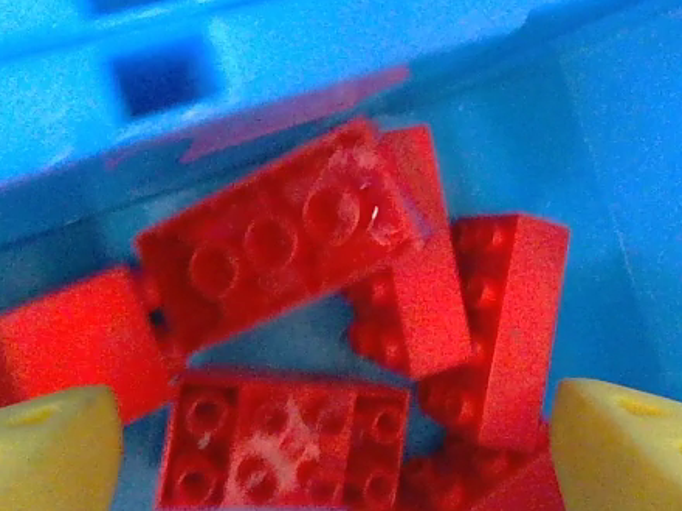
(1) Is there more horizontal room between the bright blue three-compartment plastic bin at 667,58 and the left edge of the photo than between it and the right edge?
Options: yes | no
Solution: yes
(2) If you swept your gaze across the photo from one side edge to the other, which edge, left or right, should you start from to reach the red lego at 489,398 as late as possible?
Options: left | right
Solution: left
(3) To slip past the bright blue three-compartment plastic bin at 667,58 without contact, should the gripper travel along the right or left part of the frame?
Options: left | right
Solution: left
